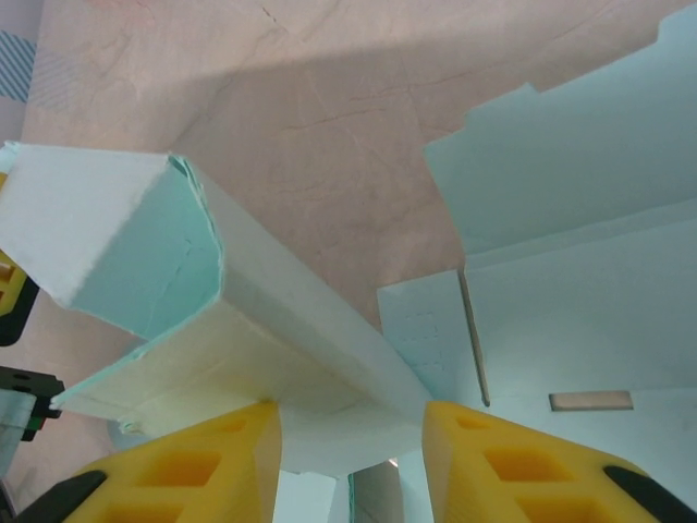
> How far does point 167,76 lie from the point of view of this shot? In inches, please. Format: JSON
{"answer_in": 11.9}
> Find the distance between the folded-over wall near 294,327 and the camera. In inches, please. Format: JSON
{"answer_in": 3.1}
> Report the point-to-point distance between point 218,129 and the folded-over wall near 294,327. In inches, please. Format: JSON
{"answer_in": 8.1}
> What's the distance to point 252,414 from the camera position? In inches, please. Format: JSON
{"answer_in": 3.3}
